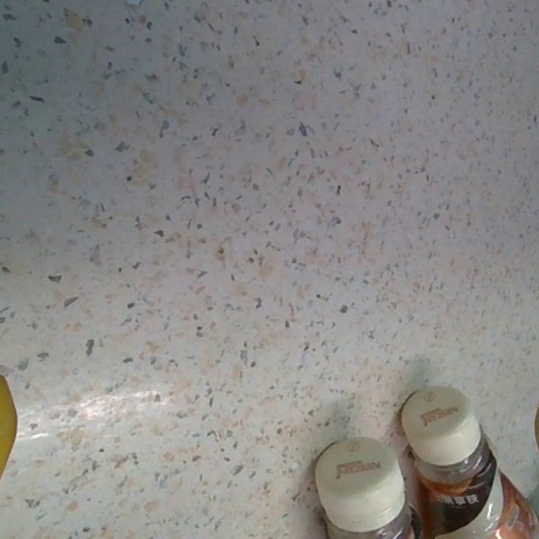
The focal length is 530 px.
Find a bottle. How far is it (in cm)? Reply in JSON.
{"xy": [357, 474], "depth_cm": 19.3}
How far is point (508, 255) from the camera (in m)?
0.302
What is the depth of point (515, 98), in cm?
28.3
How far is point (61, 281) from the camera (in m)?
0.133
